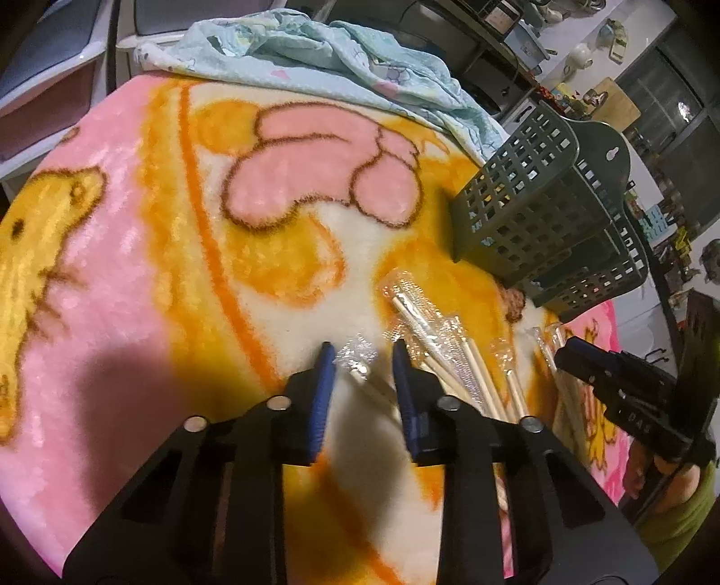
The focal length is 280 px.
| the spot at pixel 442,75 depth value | 11.1 in |
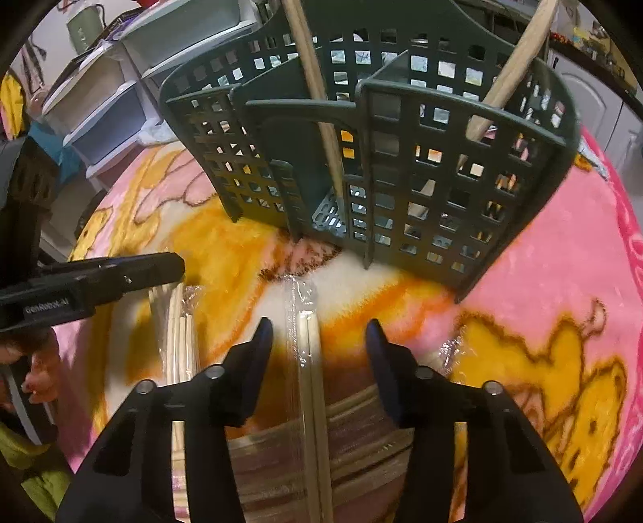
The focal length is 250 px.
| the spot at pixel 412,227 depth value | 4.3 in |
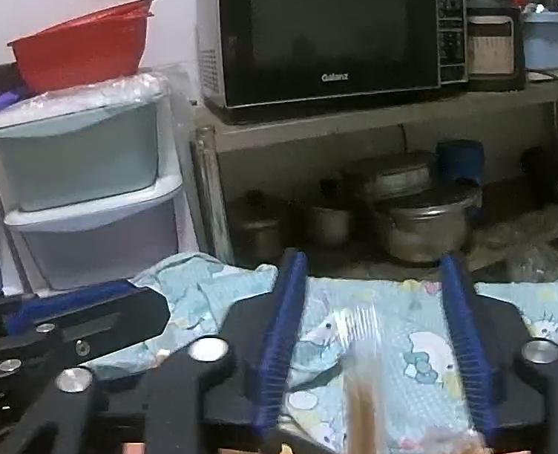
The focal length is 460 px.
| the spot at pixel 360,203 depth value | 39.6 in |
